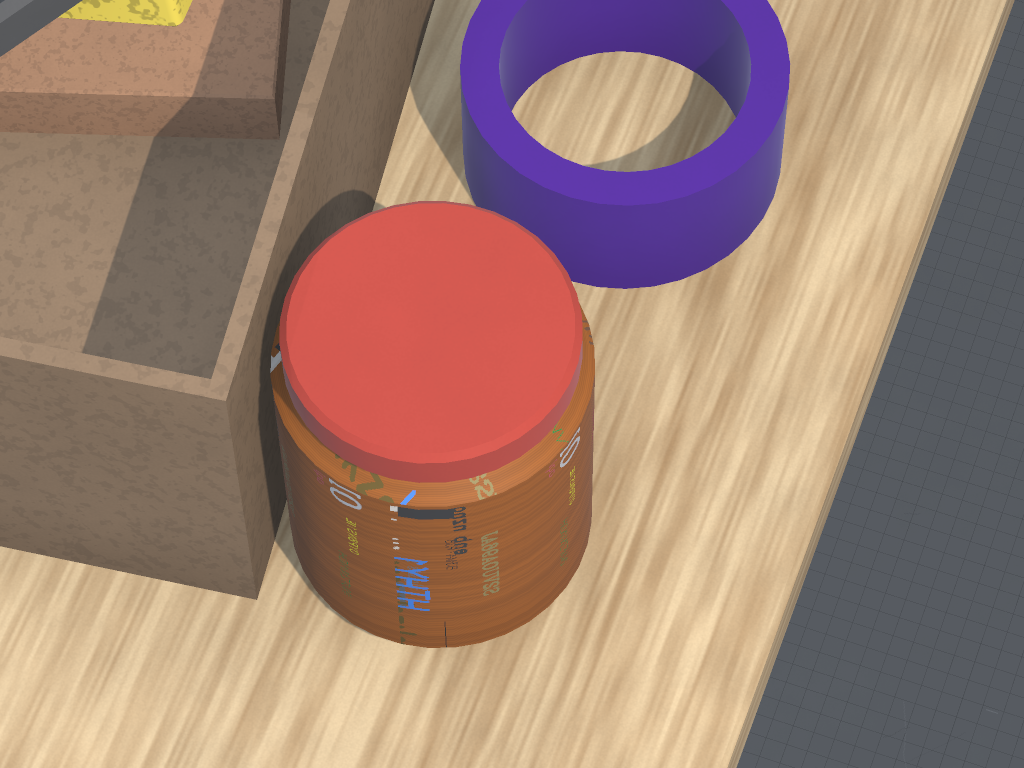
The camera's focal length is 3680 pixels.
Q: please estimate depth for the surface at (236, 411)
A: ~988 millimetres
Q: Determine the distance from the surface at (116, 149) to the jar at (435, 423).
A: ~220 millimetres
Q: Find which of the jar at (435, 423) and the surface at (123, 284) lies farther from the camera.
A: the surface at (123, 284)
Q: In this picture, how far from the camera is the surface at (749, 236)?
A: ~1135 millimetres
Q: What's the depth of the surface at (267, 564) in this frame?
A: ~1081 millimetres
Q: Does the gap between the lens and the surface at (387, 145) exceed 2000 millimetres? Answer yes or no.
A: no
